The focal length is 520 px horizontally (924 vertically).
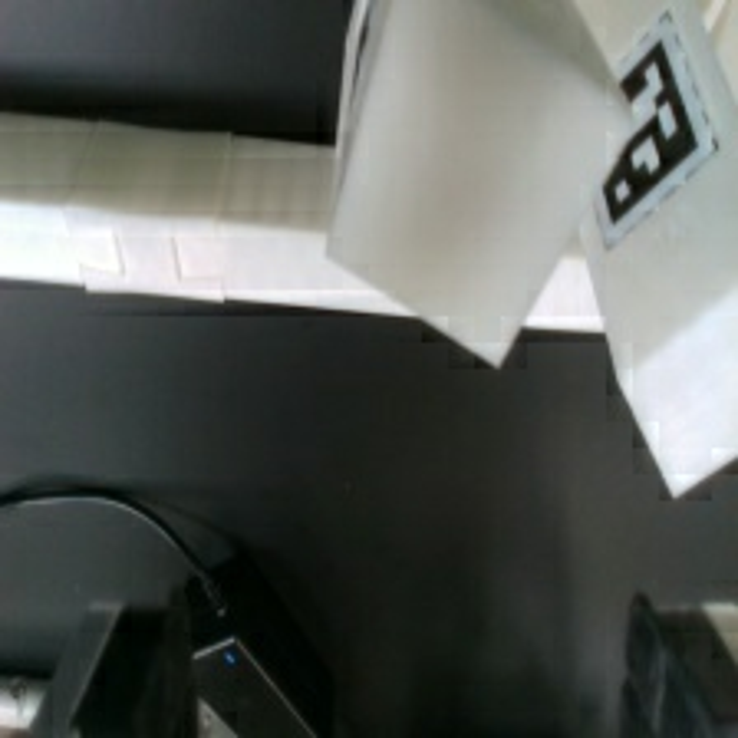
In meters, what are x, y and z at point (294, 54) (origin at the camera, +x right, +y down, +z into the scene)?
(-0.028, -0.062, 0.186)

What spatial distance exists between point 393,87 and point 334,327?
0.552 feet

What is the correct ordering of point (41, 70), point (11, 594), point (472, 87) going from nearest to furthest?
point (472, 87) < point (41, 70) < point (11, 594)

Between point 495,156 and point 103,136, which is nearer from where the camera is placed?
point 495,156

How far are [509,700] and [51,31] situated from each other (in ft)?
1.23

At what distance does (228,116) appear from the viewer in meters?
0.20

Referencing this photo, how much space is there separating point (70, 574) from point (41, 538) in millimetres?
25

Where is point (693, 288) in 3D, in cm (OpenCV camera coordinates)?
(6.8, -0.9, 11.2)

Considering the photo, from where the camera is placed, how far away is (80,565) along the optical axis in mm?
331

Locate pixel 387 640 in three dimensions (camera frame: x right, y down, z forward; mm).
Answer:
(9, 110, 366)

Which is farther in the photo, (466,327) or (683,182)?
(683,182)

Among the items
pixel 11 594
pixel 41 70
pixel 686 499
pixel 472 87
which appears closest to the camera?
pixel 472 87

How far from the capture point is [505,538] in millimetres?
310

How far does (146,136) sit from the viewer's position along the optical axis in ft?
0.64

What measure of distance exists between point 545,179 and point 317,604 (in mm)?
296

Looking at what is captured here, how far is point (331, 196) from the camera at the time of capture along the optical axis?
188mm

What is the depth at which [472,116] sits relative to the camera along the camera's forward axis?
0.07m

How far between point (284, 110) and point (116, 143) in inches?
2.42

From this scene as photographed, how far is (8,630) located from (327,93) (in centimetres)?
34.3

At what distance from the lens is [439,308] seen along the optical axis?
0.09 metres

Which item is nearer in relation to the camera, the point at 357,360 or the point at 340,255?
the point at 340,255

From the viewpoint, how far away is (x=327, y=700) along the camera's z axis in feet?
1.24

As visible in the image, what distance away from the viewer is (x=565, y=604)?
1.114 ft
